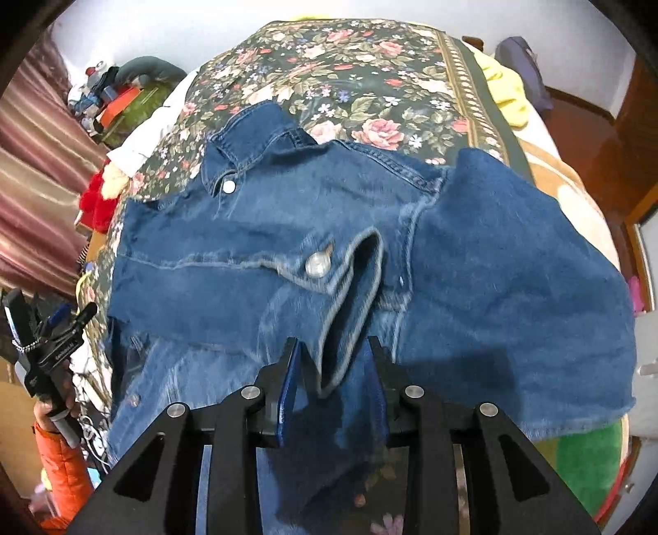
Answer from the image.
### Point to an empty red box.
There isn't an empty red box in this view.

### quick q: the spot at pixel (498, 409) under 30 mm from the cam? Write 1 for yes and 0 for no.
0

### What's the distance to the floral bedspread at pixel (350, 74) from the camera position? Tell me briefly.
271 mm or so.

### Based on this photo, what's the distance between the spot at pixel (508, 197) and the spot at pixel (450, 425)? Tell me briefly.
The distance is about 130 mm.

